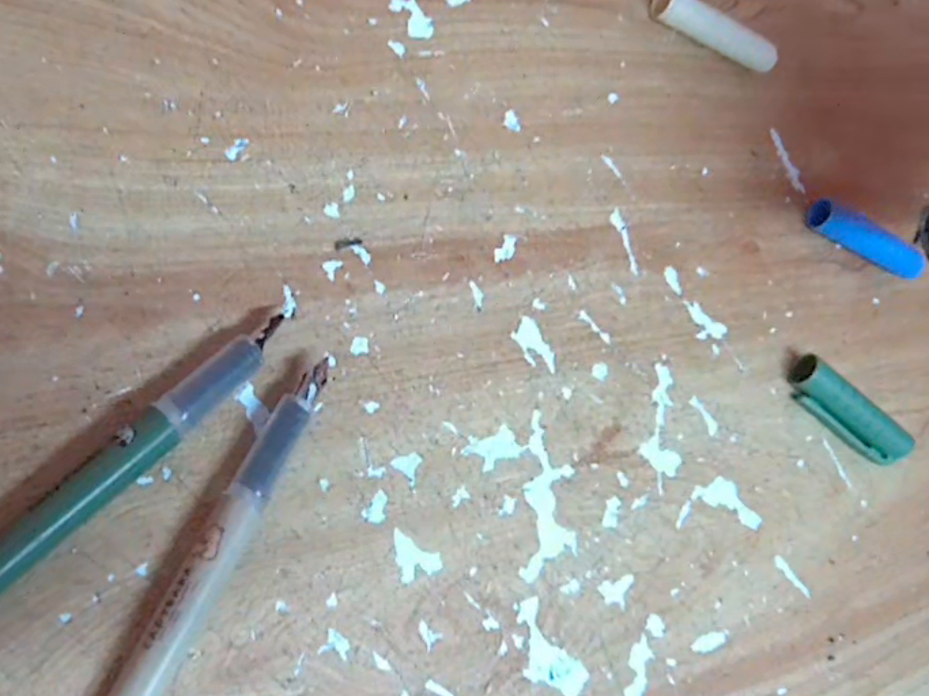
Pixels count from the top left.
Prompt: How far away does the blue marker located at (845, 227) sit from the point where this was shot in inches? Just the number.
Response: 14.5

